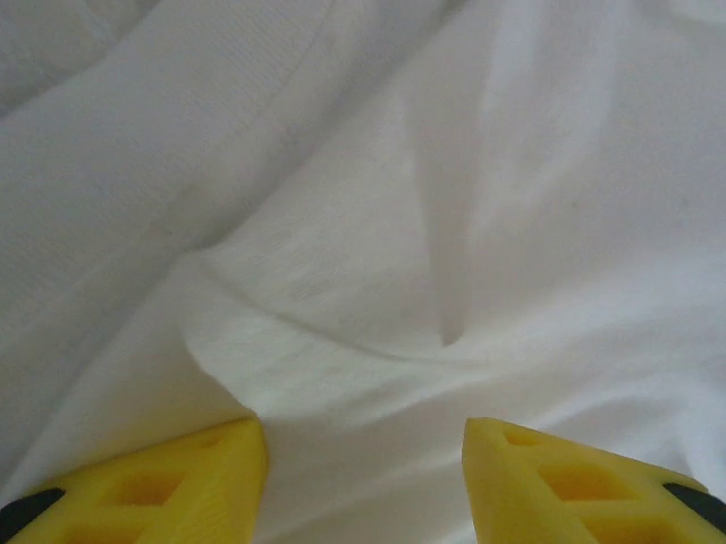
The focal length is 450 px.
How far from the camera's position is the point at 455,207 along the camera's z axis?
0.106m

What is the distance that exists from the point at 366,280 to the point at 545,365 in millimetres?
75

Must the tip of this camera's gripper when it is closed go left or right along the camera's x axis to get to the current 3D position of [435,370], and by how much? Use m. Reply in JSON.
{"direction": "right", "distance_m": 0.019}

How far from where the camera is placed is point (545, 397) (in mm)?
142

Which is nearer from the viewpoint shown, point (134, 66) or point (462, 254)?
point (134, 66)

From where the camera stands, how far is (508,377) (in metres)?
0.131

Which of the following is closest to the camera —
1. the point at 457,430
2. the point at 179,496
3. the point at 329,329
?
the point at 179,496

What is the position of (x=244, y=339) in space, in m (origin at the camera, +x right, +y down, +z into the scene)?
(-0.022, 0.013, 0.087)

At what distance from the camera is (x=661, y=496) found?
0.198ft

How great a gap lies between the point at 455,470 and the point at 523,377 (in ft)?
0.112

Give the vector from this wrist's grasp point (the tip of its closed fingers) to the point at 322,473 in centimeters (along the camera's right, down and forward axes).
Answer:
(-0.9, 1.1, 1.0)

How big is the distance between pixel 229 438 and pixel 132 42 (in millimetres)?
66

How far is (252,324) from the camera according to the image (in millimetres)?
87

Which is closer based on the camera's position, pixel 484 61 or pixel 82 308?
pixel 82 308

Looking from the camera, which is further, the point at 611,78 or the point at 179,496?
the point at 611,78

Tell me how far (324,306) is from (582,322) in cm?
9.4

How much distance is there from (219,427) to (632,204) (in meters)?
0.141

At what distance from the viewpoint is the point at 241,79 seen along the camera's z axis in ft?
0.247

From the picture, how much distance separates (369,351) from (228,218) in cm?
4.4

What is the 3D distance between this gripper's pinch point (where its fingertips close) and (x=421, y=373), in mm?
27

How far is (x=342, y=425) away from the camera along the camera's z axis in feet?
0.340

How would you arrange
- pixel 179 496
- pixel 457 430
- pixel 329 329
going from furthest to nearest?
pixel 457 430, pixel 329 329, pixel 179 496

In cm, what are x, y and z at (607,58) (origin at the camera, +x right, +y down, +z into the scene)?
(6.9, -6.0, 12.2)

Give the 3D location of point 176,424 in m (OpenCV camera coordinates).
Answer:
(-0.034, 0.028, 0.083)

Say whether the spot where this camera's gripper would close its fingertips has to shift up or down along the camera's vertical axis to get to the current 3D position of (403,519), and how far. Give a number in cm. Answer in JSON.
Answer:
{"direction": "down", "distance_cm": 3.2}

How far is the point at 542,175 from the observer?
0.119 m

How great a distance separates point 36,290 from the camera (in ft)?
0.222
